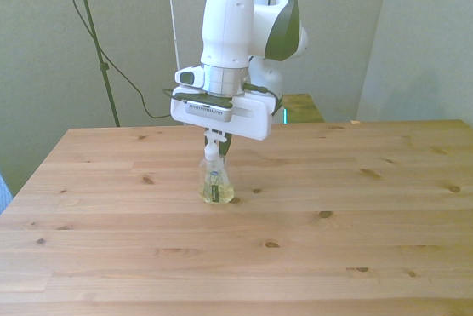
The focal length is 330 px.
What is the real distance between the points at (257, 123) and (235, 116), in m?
0.04
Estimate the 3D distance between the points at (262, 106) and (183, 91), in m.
0.15
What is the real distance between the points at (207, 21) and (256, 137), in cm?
21.4
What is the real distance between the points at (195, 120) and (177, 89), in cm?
6.7
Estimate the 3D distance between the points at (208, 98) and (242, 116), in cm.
6.8
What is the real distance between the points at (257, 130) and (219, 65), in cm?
13.3
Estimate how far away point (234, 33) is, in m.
0.53
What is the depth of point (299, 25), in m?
0.60
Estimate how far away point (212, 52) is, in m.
0.56
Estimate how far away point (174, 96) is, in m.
0.64
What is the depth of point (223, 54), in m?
0.55
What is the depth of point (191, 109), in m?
0.64
